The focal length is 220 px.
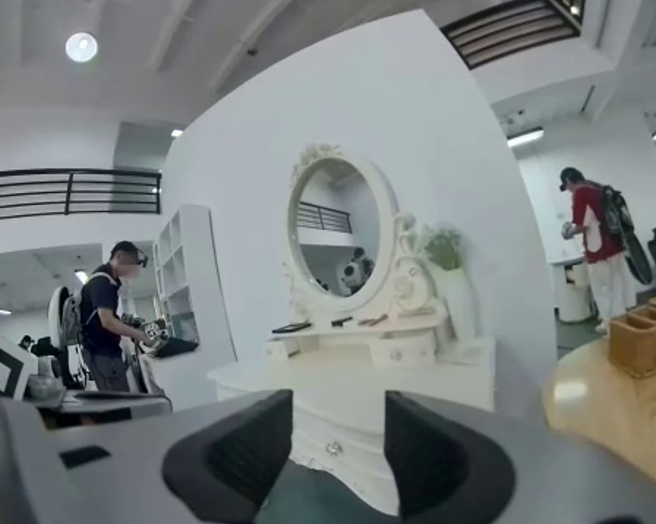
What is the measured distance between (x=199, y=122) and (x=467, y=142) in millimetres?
2606

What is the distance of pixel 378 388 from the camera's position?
16.14 inches

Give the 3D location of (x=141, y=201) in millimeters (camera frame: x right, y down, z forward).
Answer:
(-3139, -1069, 3078)

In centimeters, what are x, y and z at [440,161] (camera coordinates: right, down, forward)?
(34.7, -32.0, 62.0)

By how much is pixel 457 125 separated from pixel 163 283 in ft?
8.145

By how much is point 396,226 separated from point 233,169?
1293 mm

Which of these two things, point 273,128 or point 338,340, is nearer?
point 338,340

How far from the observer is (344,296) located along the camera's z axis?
2.840ft

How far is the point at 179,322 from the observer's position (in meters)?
1.826

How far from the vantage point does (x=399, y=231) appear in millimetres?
689

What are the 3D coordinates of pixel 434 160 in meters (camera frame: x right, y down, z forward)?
(0.332, -0.328, 0.630)

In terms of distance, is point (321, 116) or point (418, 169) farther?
point (321, 116)

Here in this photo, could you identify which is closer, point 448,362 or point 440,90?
point 448,362

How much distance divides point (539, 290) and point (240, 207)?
1.550m

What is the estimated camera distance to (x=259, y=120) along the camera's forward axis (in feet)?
4.051

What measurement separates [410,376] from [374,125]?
0.835 metres

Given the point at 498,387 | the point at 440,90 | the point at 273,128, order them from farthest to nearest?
the point at 273,128 → the point at 440,90 → the point at 498,387

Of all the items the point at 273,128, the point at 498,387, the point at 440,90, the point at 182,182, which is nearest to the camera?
the point at 498,387

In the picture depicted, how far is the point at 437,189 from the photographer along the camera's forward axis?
0.632 metres

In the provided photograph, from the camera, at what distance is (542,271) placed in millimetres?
450

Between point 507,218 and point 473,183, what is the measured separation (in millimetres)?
141

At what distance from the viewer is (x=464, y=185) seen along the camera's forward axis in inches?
22.75

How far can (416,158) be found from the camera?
66.6 cm
